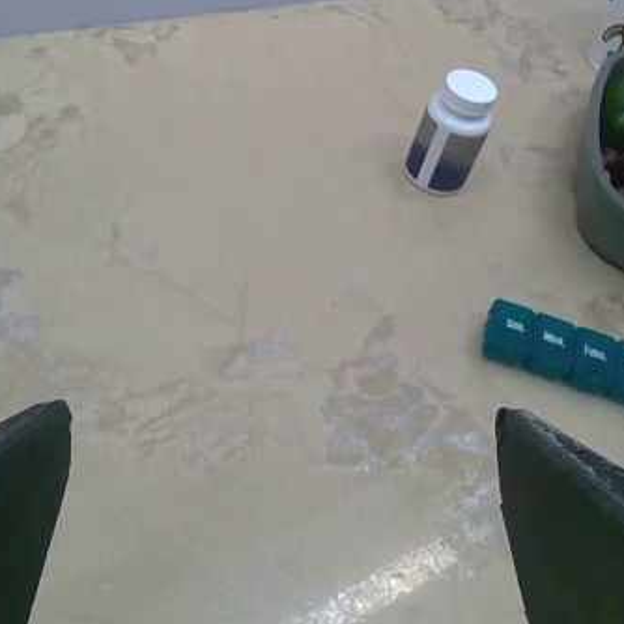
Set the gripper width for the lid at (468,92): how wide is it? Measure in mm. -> I'd put it at 36 mm.
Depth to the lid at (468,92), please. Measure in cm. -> Roughly 51.7 cm from the viewpoint.
